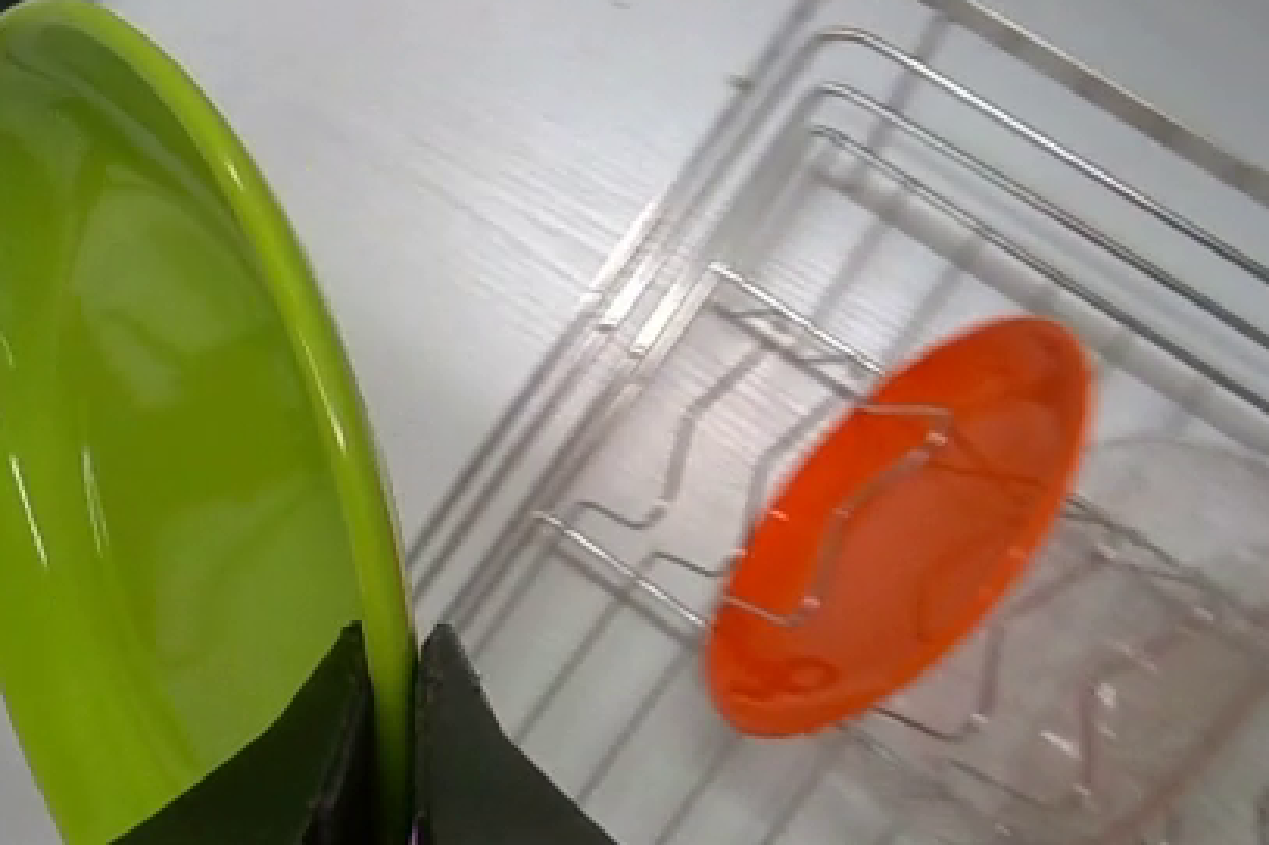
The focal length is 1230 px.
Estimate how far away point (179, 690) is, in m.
0.209
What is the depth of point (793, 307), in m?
0.453
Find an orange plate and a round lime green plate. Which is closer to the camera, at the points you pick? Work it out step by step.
Orange plate: pixel (899, 522), depth ≈ 36.0 cm
Round lime green plate: pixel (98, 466), depth ≈ 21.8 cm
Depths: 21.8 < 36.0
Closer to the camera: round lime green plate
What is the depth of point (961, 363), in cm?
38.2
